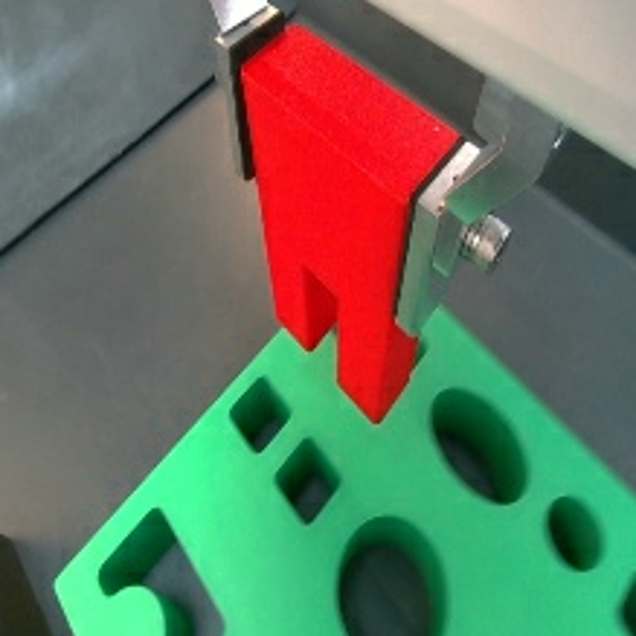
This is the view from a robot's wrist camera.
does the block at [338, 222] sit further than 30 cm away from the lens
no
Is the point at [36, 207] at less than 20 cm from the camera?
no
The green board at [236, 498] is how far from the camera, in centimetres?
23.1
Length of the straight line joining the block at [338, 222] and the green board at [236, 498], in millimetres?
142
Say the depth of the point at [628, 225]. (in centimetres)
32.9
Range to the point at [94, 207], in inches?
15.3
